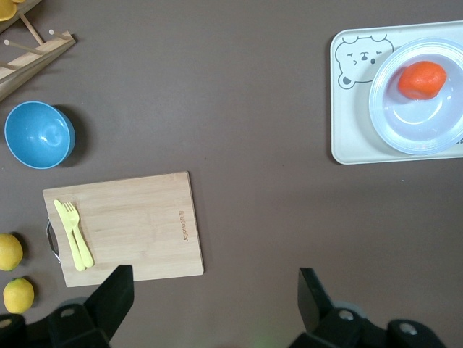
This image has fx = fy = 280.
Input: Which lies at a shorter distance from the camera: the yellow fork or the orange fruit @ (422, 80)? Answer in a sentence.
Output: That would be the orange fruit.
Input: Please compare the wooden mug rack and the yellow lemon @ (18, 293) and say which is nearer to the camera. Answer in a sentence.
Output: The nearer one is the wooden mug rack.
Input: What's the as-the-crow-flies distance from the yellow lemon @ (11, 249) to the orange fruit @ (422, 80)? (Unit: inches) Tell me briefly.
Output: approx 36.4 inches
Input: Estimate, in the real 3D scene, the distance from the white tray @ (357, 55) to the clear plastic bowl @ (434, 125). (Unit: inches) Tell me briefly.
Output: Around 8.6 inches.
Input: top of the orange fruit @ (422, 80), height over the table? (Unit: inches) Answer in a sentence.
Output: Its top is 1.9 inches up.
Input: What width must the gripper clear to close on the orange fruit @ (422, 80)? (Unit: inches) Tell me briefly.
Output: About 2.9 inches, judging by the image.
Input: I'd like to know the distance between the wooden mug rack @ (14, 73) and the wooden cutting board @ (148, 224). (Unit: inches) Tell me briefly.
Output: Estimated: 15.9 inches.
